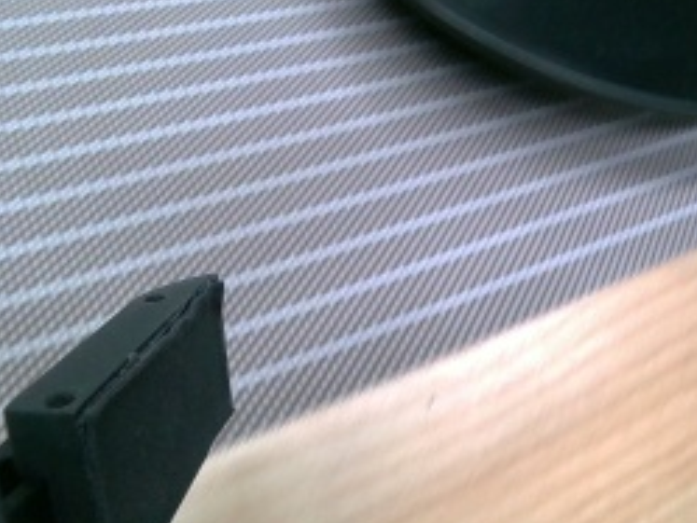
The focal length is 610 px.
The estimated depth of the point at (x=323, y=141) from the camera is 18.3 centimeters.
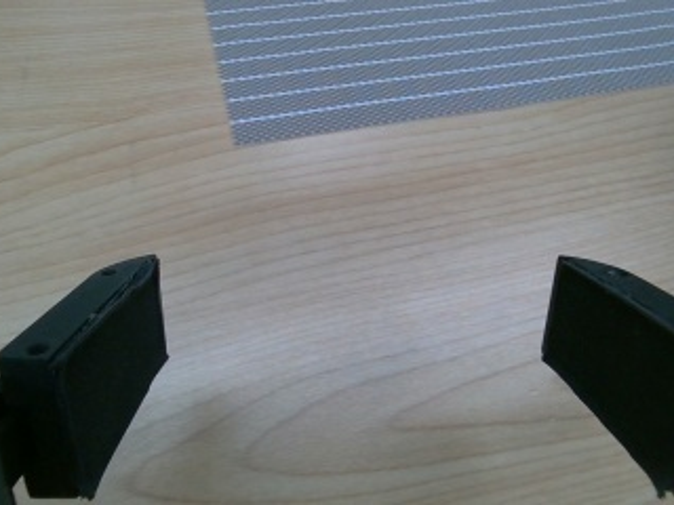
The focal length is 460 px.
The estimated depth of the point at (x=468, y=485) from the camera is 11.8 centimeters.
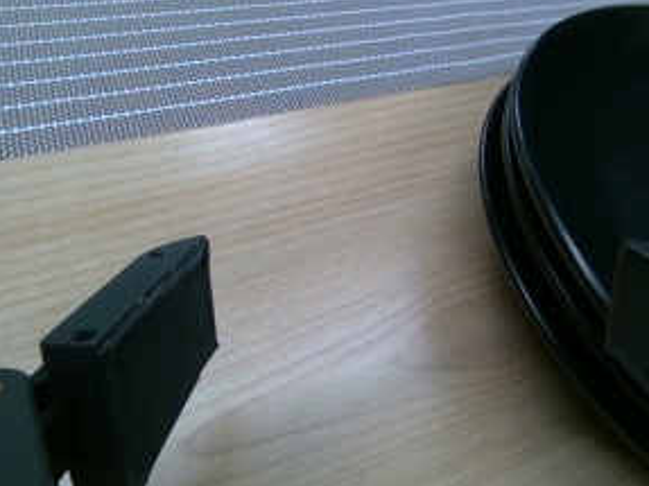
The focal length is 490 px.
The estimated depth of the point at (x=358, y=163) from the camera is 18.6 centimeters.
